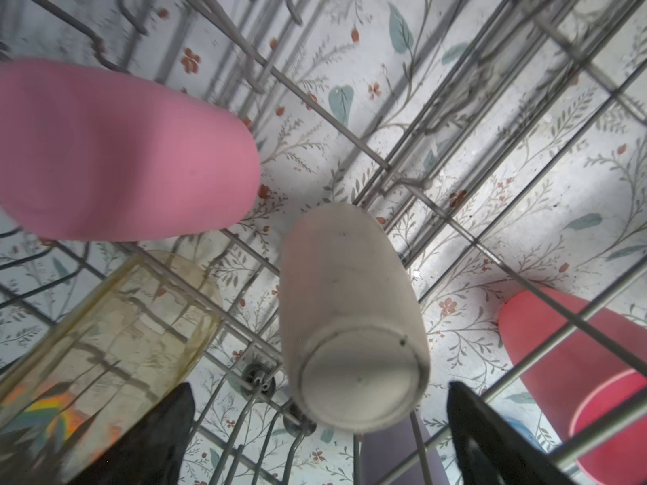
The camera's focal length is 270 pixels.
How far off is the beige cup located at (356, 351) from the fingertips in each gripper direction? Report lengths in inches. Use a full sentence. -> Relative to the gripper's fingertips, the beige cup located at (356, 351) is positioned 0.5 in to the right, 0.6 in up and 0.3 in forward.
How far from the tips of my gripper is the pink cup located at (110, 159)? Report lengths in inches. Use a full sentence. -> The gap from the gripper tips to the pink cup located at (110, 159) is around 4.2 in.
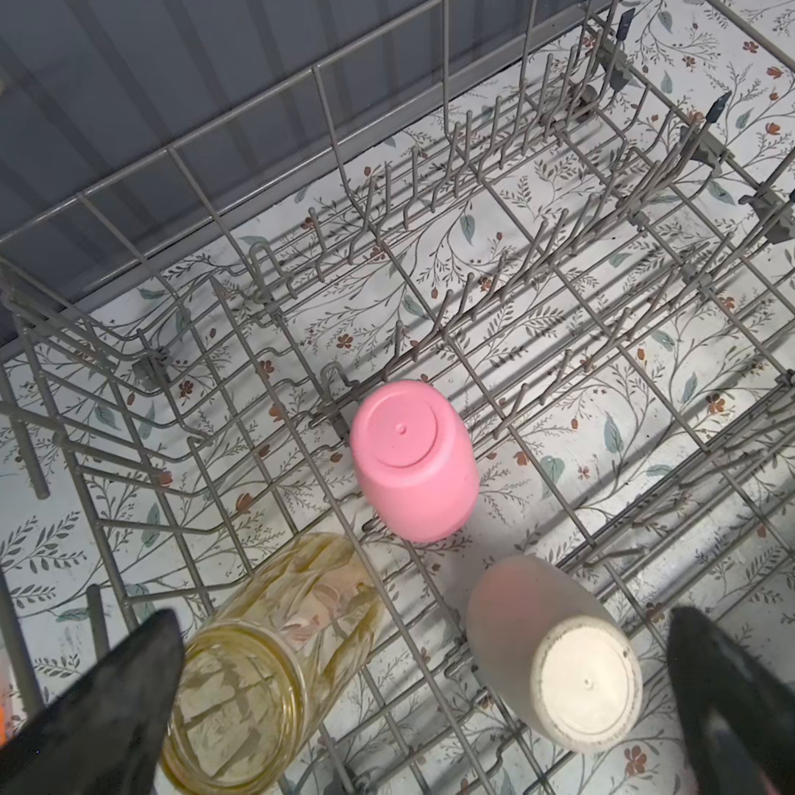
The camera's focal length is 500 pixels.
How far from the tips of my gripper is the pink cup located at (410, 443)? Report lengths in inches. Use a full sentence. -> The gap from the gripper tips to the pink cup located at (410, 443) is around 6.7 in.
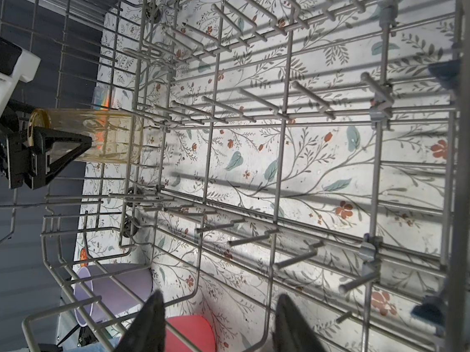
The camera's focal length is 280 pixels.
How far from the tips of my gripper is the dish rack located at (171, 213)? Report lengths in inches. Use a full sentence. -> The gap from the gripper tips to the dish rack located at (171, 213) is around 14.6 in.
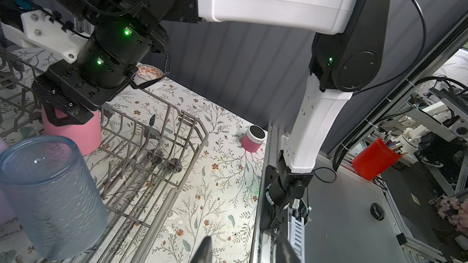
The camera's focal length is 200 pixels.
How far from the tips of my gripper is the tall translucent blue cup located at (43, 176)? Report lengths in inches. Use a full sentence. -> The gap from the gripper tips to the tall translucent blue cup located at (43, 176) is around 8.7 in.
